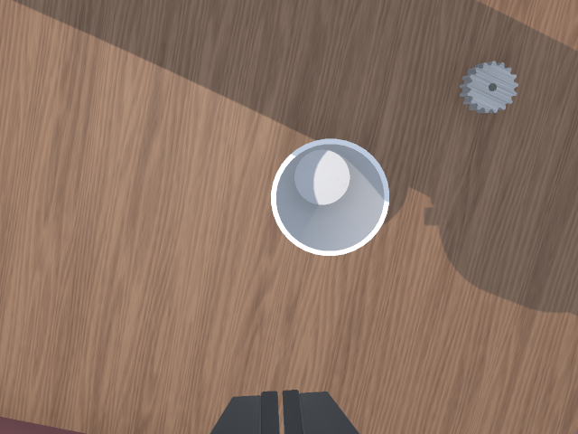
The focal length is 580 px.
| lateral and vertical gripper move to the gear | 16.5 cm to the right; 4.8 cm up. |
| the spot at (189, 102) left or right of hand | Left. |
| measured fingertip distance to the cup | 36.7 cm. |
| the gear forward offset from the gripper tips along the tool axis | 36.0 cm. |
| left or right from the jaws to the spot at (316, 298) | Right. |
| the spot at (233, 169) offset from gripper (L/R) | 2.8 cm to the left. |
